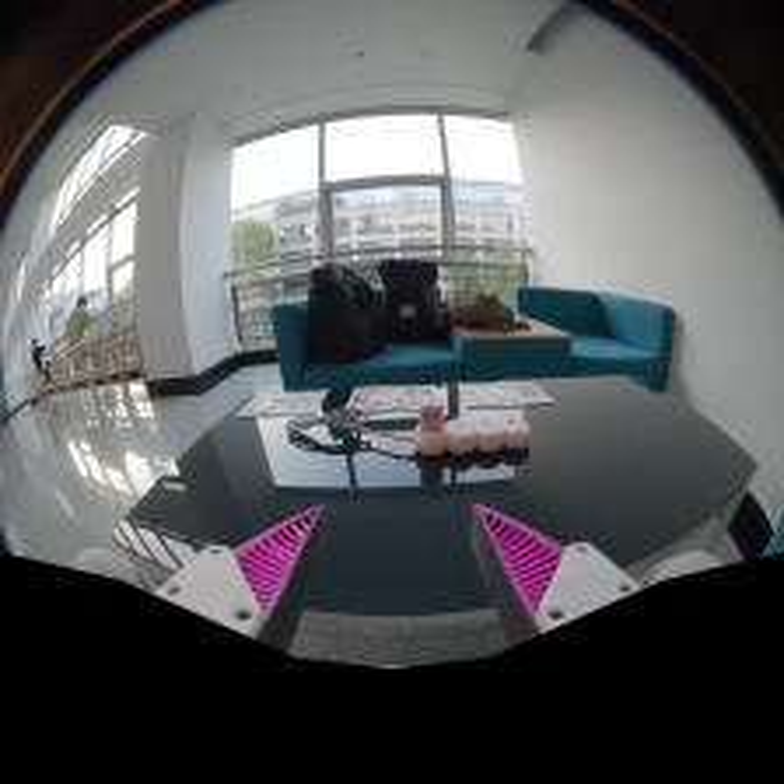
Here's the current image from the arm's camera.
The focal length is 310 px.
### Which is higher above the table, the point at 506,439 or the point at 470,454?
The point at 506,439

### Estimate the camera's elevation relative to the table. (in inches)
10.9 in

